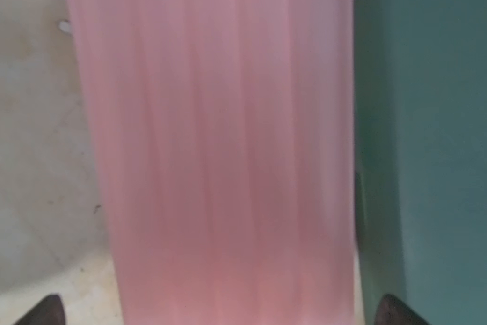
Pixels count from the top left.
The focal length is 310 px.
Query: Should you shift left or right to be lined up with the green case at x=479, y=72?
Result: right
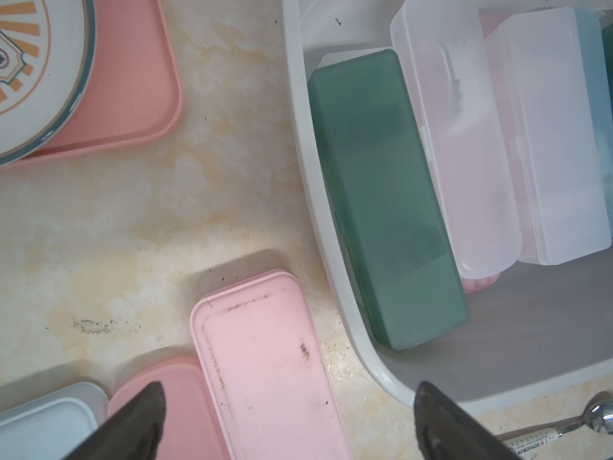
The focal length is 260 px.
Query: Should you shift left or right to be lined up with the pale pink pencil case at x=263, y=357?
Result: left
